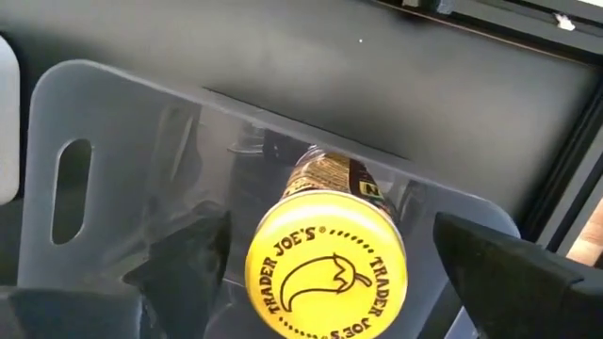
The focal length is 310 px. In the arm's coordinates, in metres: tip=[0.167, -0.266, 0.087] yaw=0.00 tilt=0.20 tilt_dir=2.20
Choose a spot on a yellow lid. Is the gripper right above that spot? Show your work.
Yellow lid: at (325, 266)
Where the gripper would land: (336, 224)
Gap right in the picture ≈ -0.002 m
Gap up in the picture ≈ -0.004 m
Picture right, in the arm's axes = (cos(yaw), sin(yaw)) = (cos(0.00), sin(0.00)) = (1.000, 0.000)
Picture up, in the arm's axes = (-sin(yaw), cos(yaw)) = (0.000, 1.000)
Move = gap right · picture right + gap up · picture up = -0.002 · (1.000, 0.000) + (-0.004) · (0.000, 1.000) = (-0.002, -0.004) m
Target = tip + move = (0.167, -0.266) + (-0.002, -0.004) = (0.165, -0.270) m
Length of the move = √((-0.002)² + (-0.004)²) = 0.004 m
Lined up (within 0.02 m)? 0.004 < 0.02, so yes
